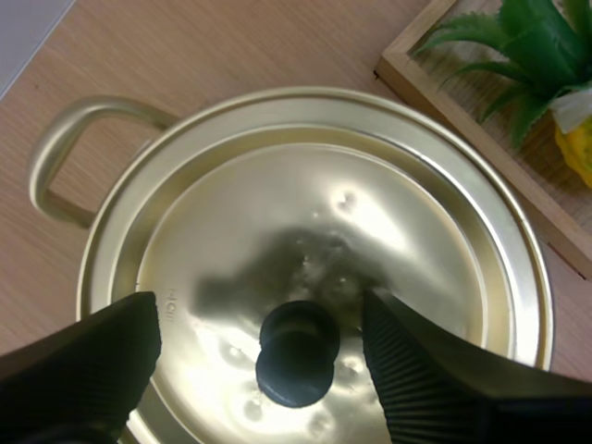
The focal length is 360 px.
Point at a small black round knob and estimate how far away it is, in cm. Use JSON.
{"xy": [296, 351], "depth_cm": 10.3}
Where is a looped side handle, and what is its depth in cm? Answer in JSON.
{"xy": [63, 154], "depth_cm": 11.2}
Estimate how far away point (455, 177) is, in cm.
11.9
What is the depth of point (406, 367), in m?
0.082
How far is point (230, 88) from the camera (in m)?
0.194
